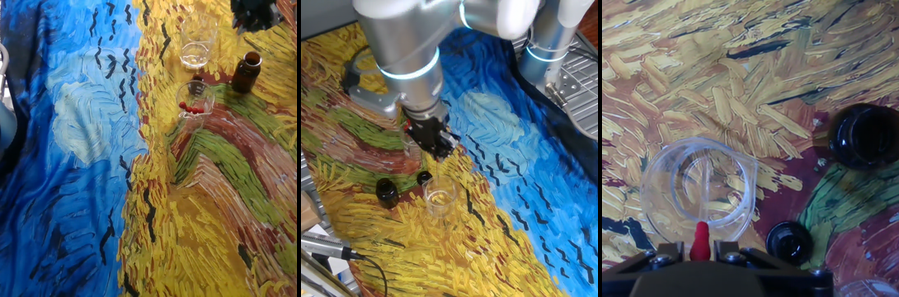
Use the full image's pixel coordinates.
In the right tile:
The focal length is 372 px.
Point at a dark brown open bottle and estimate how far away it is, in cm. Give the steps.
Location: (867, 135)
Edges: (864, 170), (875, 105)
Size in pixels = sqrt((875 - 864)^2 + (170 - 105)^2) = 66 px
Actual size: about 4.9 cm
Depth = focal length * actual size / size in pixels = 372 * 4.9 / 66 = 27.6 cm
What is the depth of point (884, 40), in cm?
36.4
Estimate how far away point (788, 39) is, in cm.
37.3
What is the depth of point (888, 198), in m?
0.36
